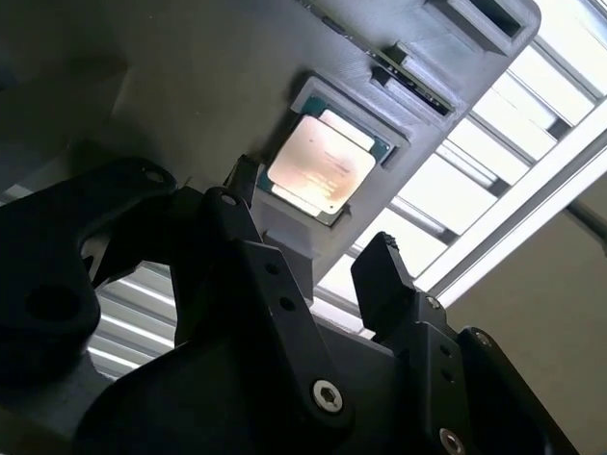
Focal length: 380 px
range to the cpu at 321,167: 0.182m.
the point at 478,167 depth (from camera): 0.208m.
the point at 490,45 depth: 0.150m.
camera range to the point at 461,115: 0.183m.
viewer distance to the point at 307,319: 0.077m.
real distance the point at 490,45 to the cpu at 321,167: 0.085m.
